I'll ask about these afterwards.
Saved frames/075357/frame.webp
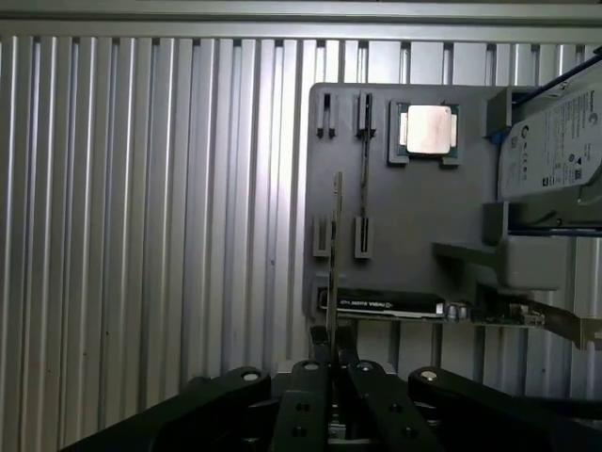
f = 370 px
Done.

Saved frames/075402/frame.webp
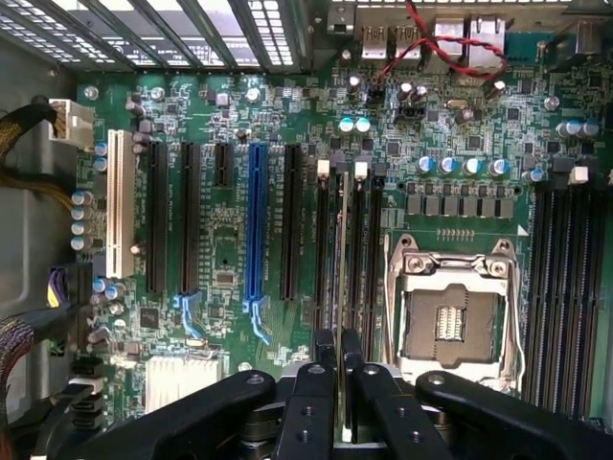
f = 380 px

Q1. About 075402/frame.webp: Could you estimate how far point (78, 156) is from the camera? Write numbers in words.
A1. twenty-three centimetres

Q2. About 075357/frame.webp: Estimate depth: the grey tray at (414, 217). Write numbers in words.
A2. thirty-three centimetres

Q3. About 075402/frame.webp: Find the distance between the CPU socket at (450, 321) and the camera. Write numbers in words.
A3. twenty-two centimetres

